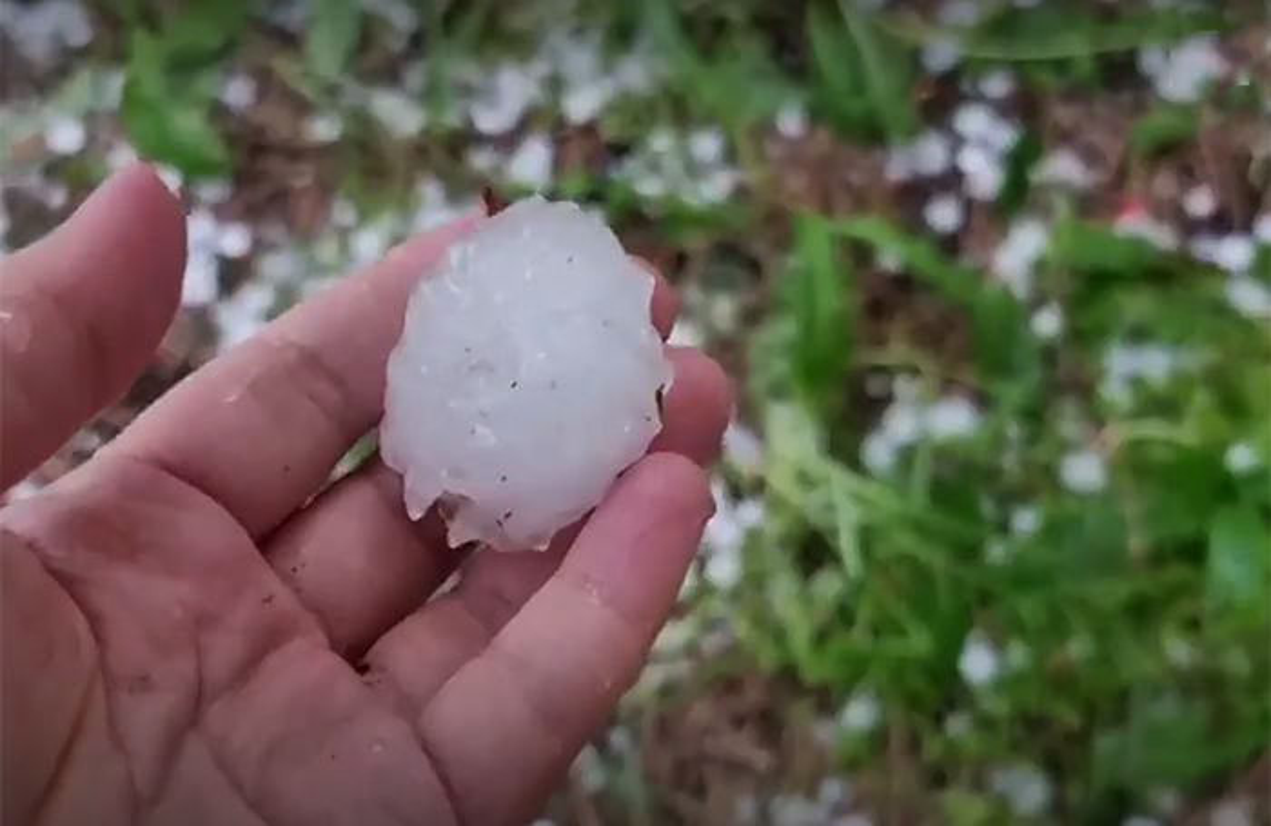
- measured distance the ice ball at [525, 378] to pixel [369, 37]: 0.155 meters.
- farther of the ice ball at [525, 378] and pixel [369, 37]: Pixel [369, 37].
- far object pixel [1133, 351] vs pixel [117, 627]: Pixel [1133, 351].
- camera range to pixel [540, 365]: 0.322 meters.
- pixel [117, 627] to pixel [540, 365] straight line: 0.065 meters.
